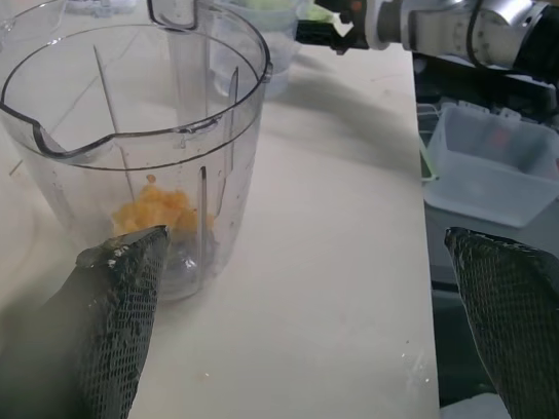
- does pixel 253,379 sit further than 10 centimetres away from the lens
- yes
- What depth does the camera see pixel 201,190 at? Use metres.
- It's about 0.194 metres away.
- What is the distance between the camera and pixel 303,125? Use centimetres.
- Somewhere near 43.7 centimetres.
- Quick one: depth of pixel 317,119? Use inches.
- Somewhere near 17.6 inches.
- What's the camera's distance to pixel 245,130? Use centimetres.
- I'd say 18.2 centimetres.
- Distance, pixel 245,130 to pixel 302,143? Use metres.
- 0.241 metres or so.
